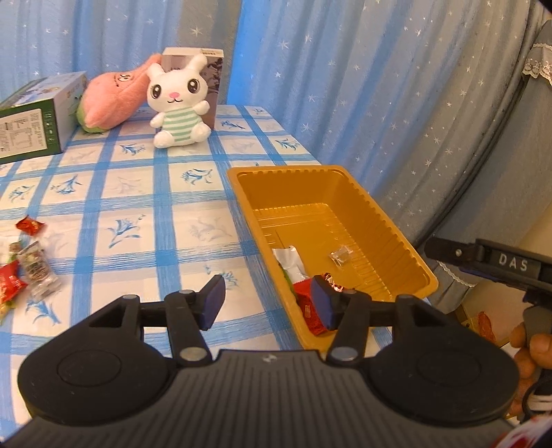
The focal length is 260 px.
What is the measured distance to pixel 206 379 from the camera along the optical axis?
5.0cm

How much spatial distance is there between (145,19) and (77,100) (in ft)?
1.10

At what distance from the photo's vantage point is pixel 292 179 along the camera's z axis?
411 millimetres

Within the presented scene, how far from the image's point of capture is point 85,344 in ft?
0.17

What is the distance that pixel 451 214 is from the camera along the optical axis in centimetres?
102.6

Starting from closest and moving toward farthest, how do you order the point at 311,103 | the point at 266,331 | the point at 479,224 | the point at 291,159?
the point at 266,331 < the point at 291,159 < the point at 311,103 < the point at 479,224

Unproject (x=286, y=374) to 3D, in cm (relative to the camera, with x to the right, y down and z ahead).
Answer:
(0.4, 3.8, 5.3)

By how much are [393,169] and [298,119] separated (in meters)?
0.52

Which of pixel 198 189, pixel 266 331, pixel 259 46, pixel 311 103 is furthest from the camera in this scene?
pixel 311 103

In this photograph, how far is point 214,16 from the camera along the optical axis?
20.43 inches

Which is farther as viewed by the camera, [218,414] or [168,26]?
[168,26]

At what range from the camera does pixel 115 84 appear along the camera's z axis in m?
0.44

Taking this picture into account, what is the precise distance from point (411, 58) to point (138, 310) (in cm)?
100.9

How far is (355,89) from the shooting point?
712 mm

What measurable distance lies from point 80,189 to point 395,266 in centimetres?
51.5

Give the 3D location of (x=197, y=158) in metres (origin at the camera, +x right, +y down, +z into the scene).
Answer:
(-0.139, -0.115, 0.479)

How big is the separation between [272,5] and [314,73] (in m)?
0.26

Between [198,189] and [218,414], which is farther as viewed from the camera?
[198,189]

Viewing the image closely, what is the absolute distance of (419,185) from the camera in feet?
3.52

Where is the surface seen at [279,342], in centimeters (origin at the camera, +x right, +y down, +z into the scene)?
(1.2, 13.8, 26.3)

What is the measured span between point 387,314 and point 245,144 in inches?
20.46

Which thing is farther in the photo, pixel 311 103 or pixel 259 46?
pixel 311 103

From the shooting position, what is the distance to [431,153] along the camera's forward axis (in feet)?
3.17
